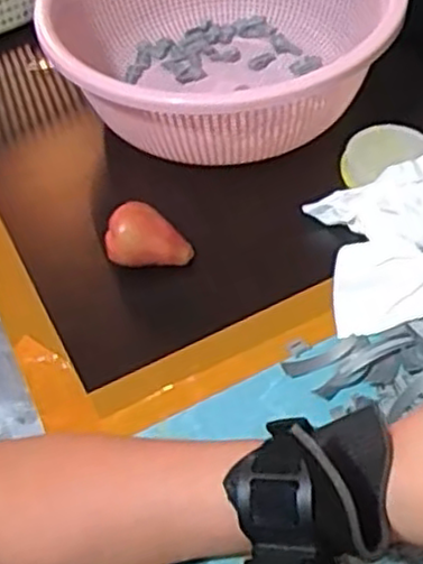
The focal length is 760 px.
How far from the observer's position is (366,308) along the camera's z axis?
1.699ft

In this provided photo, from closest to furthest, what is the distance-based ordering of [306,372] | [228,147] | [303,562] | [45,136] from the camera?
[303,562], [306,372], [228,147], [45,136]

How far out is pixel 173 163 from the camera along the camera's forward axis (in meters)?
0.615

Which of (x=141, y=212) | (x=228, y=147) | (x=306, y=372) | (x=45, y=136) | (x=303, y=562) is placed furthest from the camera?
(x=45, y=136)

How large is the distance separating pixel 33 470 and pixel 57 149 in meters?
0.356

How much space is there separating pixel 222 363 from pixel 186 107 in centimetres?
17.7

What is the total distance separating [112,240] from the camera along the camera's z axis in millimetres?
534

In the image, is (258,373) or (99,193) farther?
(99,193)

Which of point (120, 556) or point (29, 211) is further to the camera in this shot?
point (29, 211)

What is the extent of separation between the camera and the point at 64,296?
1.850 feet

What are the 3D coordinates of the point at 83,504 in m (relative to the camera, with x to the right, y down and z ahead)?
(-0.063, 0.109, 0.374)

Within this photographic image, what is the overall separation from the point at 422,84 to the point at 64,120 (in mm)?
361

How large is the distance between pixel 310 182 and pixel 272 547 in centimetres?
31.8

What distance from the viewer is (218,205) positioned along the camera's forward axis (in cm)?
60.1

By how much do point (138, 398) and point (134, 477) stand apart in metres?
0.111

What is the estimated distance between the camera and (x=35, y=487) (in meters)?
0.380

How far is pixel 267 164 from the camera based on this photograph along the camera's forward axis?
2.034 feet

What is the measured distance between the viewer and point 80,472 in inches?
15.04

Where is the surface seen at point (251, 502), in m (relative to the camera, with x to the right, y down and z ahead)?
(0.018, 0.101, 0.348)

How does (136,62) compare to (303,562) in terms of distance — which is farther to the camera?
(136,62)

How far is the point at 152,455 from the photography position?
382 millimetres

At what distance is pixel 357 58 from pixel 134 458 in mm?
328

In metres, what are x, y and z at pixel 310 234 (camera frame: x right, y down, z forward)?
(0.074, -0.035, 0.568)
